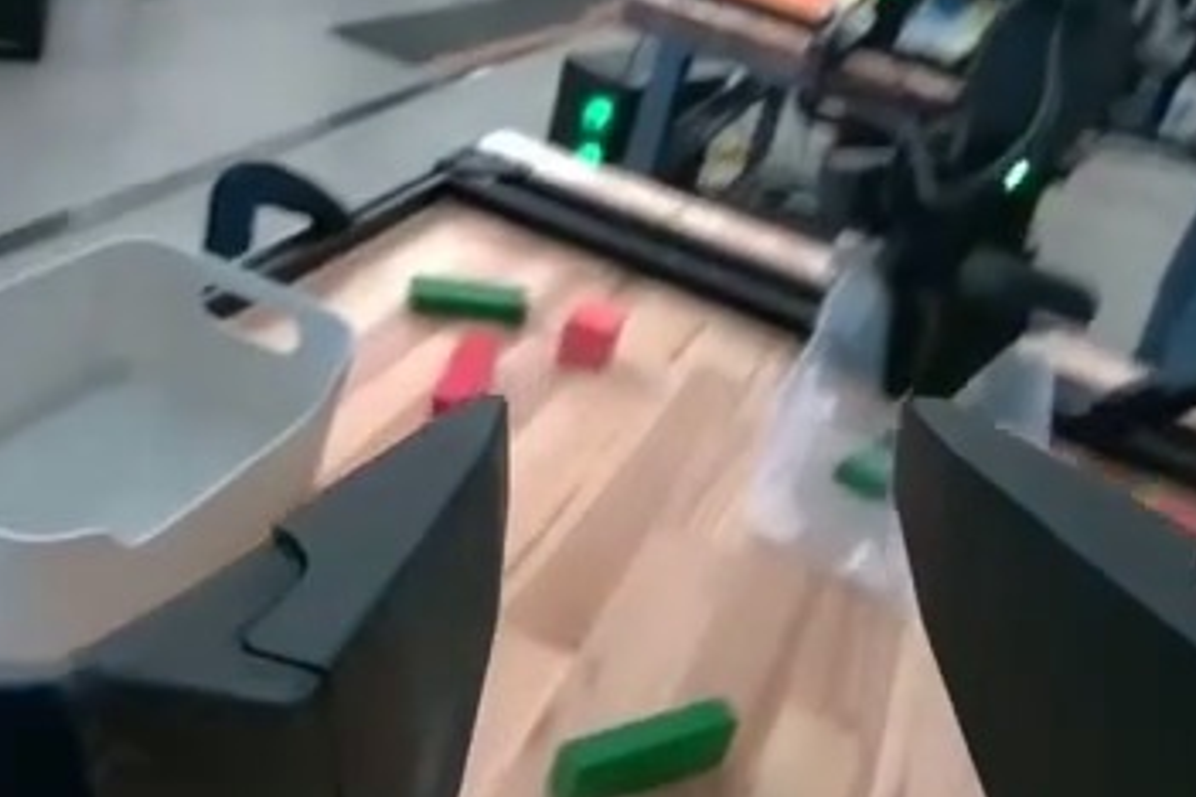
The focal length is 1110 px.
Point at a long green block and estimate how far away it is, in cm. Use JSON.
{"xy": [625, 761], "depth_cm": 40.0}
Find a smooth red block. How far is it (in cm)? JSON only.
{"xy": [594, 321], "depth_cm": 68.7}
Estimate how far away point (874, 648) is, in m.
0.517
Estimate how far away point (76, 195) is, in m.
2.564
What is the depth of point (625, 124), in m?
2.700
